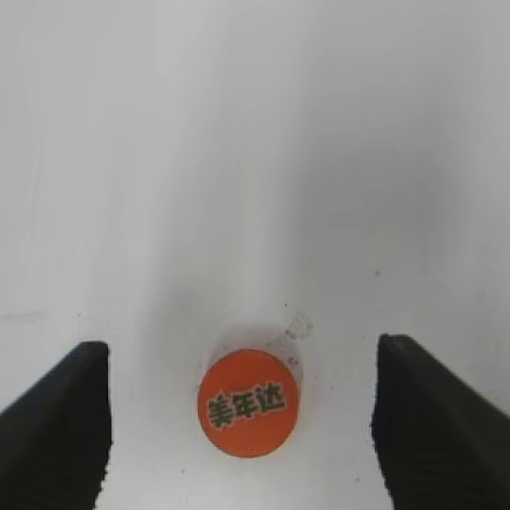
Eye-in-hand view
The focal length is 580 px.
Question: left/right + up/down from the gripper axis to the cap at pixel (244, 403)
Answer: right by 0.1 cm and down by 2.4 cm

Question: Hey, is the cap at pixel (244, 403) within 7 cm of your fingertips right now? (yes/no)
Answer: yes

